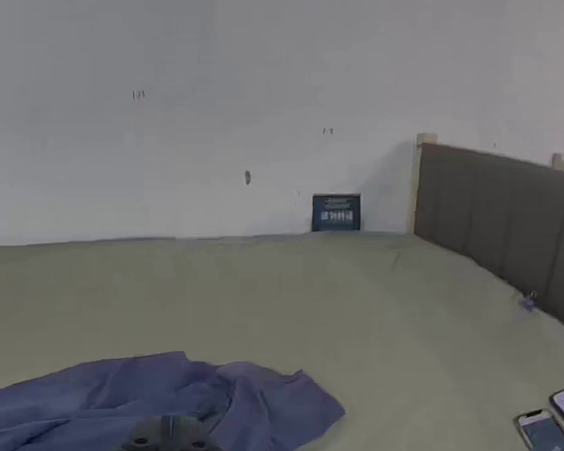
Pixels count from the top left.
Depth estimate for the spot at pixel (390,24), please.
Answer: I'd estimate 1207 millimeters.
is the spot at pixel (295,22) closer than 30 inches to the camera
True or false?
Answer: False
